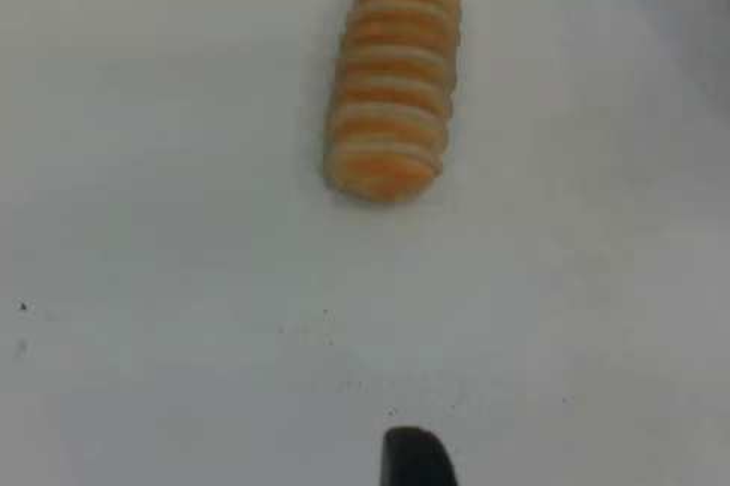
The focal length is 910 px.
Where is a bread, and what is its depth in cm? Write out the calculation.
Position in the image: (392, 109)
Edge pixels: (338, 68), (453, 88)
Size in the image = sqrt((453 - 338)**2 + (88 - 68)**2) = 117 px
Physical size ~ 6.2 cm
Depth = focal length * physical size / size in the image = 910 * 6.2 / 117 = 48.2 cm
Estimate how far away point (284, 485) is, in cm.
43.9
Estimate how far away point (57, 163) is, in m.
0.495
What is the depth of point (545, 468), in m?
0.447
